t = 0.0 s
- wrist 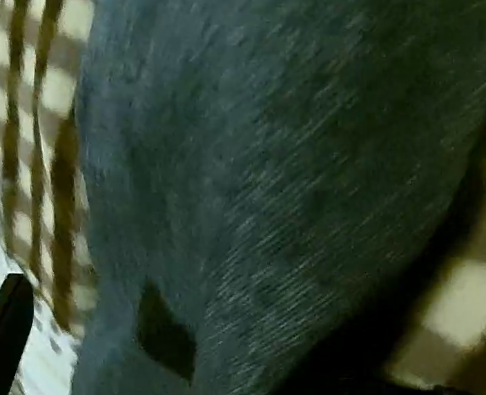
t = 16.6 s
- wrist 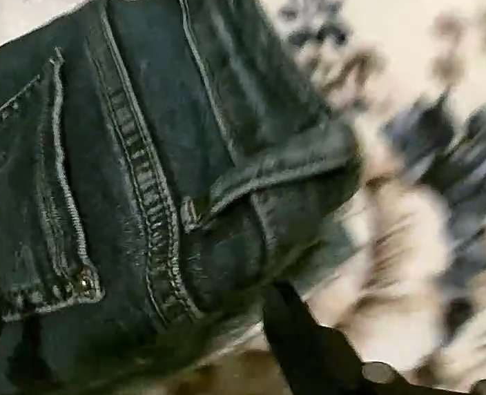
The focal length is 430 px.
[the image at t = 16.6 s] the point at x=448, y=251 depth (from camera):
29.1cm
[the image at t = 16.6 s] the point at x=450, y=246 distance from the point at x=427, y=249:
1.9cm
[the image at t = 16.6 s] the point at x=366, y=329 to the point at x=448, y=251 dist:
8.4cm
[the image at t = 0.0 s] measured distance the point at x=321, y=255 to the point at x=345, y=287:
0.8cm
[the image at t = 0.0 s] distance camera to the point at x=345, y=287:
7.7cm
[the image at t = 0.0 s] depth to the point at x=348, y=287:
7.7cm
